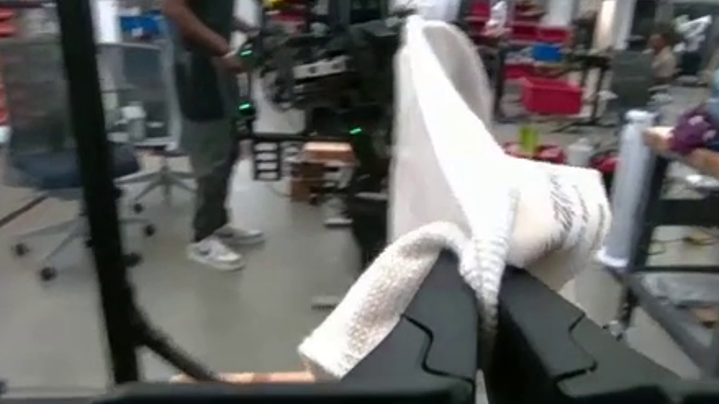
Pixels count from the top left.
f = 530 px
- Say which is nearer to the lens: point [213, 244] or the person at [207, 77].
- the person at [207, 77]
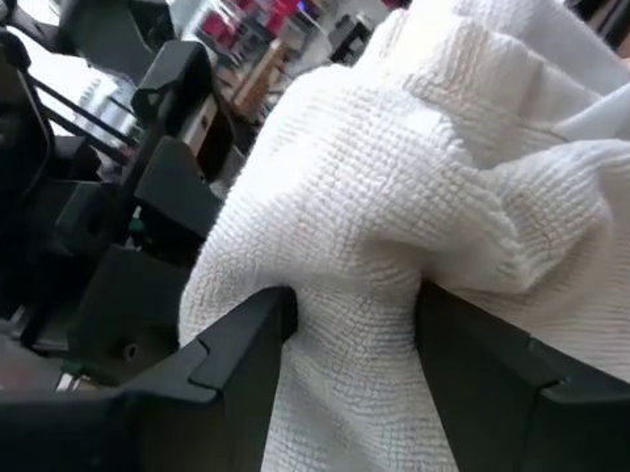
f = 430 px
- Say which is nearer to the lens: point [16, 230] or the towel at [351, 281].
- the towel at [351, 281]
